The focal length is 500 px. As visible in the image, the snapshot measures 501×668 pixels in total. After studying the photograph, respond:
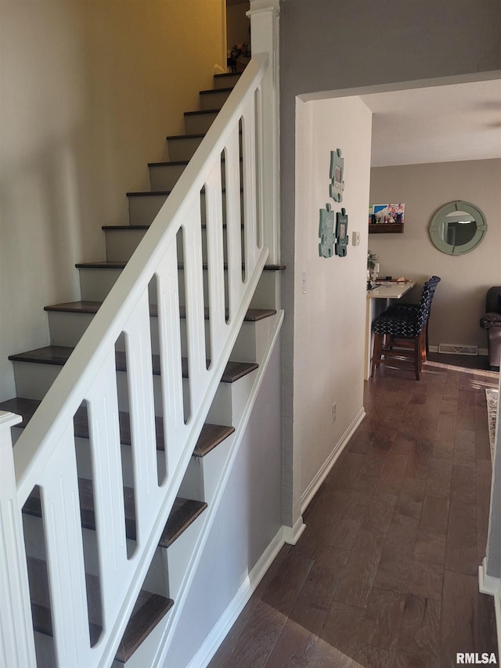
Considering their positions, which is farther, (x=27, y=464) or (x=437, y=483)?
(x=437, y=483)

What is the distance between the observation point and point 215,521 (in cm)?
179

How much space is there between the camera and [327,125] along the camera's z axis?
2779 mm

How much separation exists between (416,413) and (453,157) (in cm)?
347

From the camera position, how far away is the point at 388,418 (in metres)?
4.15

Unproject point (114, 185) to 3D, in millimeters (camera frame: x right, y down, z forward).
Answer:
(-682, -747, 2523)

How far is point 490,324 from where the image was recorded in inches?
227

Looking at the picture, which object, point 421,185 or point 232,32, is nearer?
point 232,32

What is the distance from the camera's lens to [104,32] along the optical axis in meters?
2.39

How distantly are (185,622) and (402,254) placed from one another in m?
5.95

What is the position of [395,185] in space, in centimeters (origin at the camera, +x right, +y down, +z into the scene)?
(191, -195, 660)

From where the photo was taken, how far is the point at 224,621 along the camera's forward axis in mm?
1894

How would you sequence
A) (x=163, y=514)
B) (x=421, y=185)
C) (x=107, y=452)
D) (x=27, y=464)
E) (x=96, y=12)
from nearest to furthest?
(x=27, y=464), (x=107, y=452), (x=163, y=514), (x=96, y=12), (x=421, y=185)

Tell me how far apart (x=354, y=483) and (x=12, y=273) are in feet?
7.28

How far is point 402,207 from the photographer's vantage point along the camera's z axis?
6605 millimetres

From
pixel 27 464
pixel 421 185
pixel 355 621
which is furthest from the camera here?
pixel 421 185

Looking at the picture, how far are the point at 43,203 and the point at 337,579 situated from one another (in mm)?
2037

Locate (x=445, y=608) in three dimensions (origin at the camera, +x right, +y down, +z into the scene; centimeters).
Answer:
(79, 111, 203)

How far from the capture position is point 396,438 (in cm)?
372

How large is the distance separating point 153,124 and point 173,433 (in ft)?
6.47

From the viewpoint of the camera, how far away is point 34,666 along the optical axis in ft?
3.23

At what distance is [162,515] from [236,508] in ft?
1.88

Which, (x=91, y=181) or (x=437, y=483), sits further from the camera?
(x=437, y=483)
